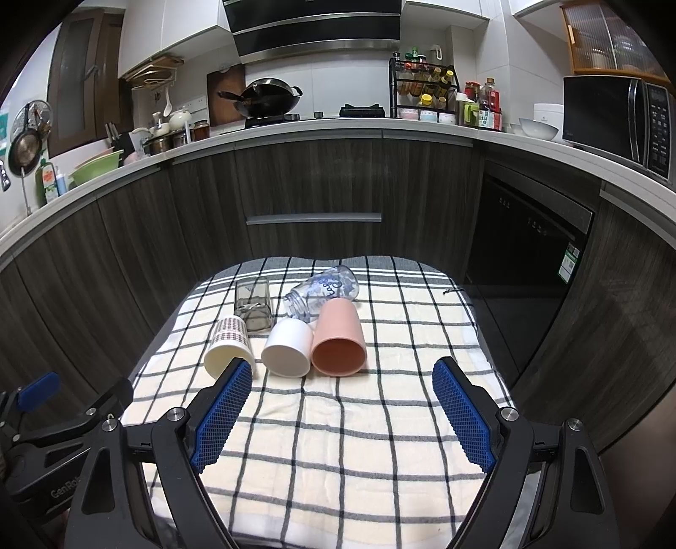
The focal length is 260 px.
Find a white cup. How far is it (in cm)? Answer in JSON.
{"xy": [285, 355], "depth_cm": 32.7}
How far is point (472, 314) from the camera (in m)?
0.443
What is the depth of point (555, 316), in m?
0.469
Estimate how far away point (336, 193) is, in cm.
99.1
